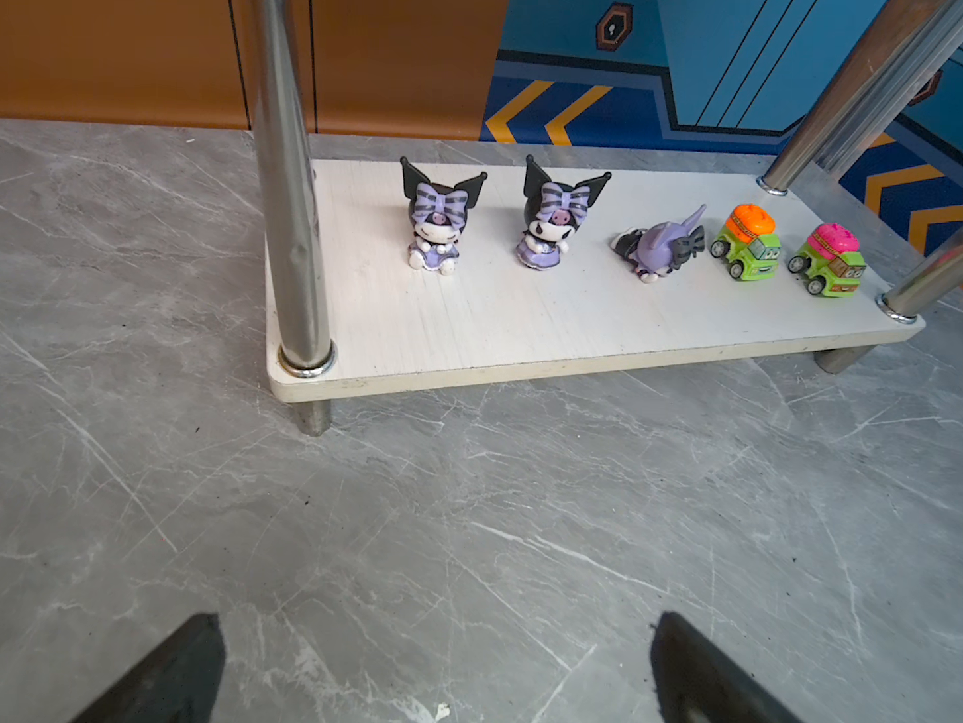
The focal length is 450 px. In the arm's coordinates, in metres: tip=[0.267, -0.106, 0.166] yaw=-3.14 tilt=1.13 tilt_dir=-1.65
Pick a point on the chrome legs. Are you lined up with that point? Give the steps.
Chrome legs: at (292, 202)
Going straight down, the gripper lands at: (384, 700)
Offset right in the picture ≈ -0.056 m
Offset up in the picture ≈ 0.130 m
Picture right, in the arm's axes = (cos(yaw), sin(yaw)) = (cos(-3.14), sin(-3.14)) = (-1.000, -0.002)
Picture up, in the arm's axes = (-sin(yaw), cos(yaw)) = (0.002, -1.000)
Move = offset right * picture right + offset up * picture up = -0.056 * (-1.000, -0.002) + 0.130 * (0.002, -1.000) = (0.056, -0.130) m
New position = tip + move = (0.267, -0.106) + (0.056, -0.130) = (0.323, -0.236) m
Length of the move = sqrt(0.056^2 + (-0.130)^2) = 0.142 m
Lined up (within 0.02 m)? 0.142 >= 0.02, so no
